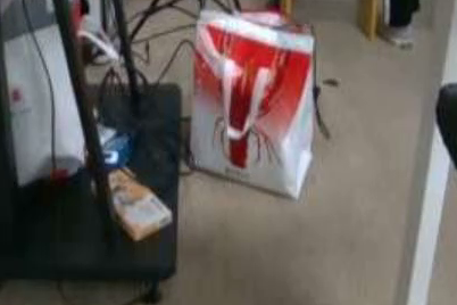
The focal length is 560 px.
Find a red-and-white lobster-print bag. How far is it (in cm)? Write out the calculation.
Position in the image: (251, 133)
Edge pixels: (193, 101), (313, 106)
Span in the image = sqrt((313 - 193)**2 + (106 - 101)**2) = 120 px
Actual span ~ 29.2 cm
Depth = focal length * actual span / span in the image = 560 * 29.2 / 120 = 136.3 cm
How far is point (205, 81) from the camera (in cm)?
138.7
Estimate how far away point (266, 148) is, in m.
1.344
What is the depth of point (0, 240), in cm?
113.1
